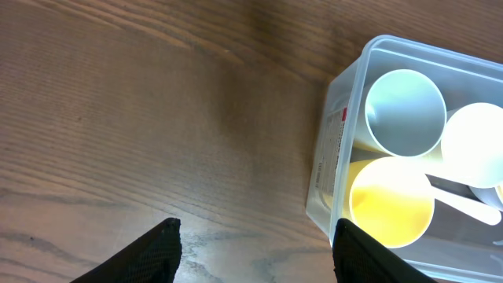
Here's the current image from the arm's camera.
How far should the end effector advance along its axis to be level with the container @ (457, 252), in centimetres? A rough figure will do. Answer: around 15 centimetres
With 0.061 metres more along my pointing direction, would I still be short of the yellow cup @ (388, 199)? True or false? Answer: true
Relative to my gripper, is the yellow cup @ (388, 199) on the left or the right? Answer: right
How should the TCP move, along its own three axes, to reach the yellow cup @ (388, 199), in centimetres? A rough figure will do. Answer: right 14 centimetres, down 9 centimetres, forward 13 centimetres
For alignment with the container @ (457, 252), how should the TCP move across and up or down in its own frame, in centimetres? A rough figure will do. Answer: right 25 centimetres, down 19 centimetres
